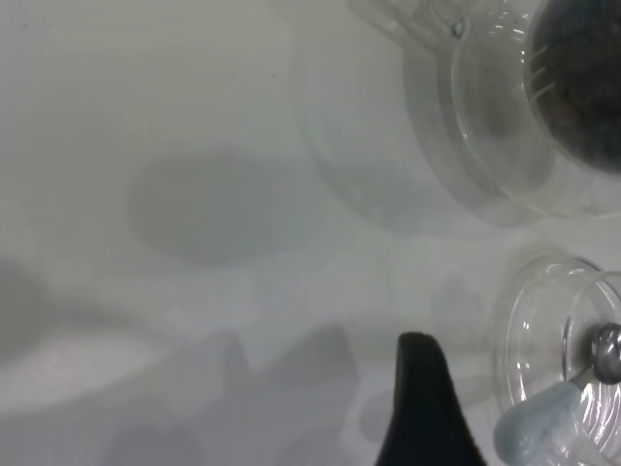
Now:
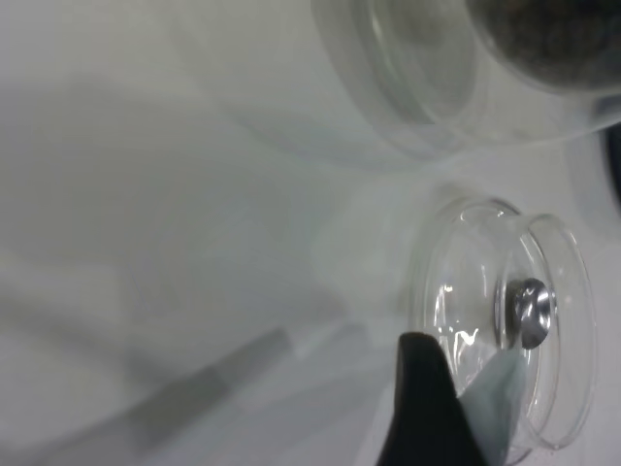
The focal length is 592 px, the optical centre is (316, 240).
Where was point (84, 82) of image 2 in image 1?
[262, 197]
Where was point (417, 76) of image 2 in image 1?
[498, 162]
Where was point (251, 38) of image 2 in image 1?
[367, 152]
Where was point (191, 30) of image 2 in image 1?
[327, 153]
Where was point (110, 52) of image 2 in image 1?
[277, 176]
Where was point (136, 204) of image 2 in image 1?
[292, 273]
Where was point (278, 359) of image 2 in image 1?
[386, 382]
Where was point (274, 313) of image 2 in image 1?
[383, 348]
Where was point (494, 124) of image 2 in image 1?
[574, 192]
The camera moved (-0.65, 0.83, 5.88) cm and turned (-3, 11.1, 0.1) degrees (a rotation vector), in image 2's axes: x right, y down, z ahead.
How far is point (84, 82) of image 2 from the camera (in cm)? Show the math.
In image 1: (262, 197)
Lens distortion: small
Corrected for the turn = (262, 197) rotated by (3, -11.1, -0.1) degrees = (142, 164)
Parallax in y = 164 - 82 = 82 px
Pixels from centre = 164 - 240 = -76 px
Depth = (focal length * move down - pixels from centre * move ahead) / parallax = (592 * 0.83 - (-76) * 5.88) / 82 = (491.36 - (-446.88)) / 82 = 938.24 / 82 = 11.4 cm
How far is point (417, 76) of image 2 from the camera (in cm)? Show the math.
In image 1: (498, 162)
Lens distortion: small
Corrected for the turn = (498, 162) rotated by (3, -11.1, -0.1) degrees = (379, 134)
Parallax in y = 134 - 76 = 58 px
Pixels from centre = 134 - 240 = -106 px
Depth = (focal length * move down - pixels from centre * move ahead) / parallax = (592 * 0.83 - (-106) * 5.88) / 58 = (491.36 - (-623.28)) / 58 = 1114.64 / 58 = 19.2 cm
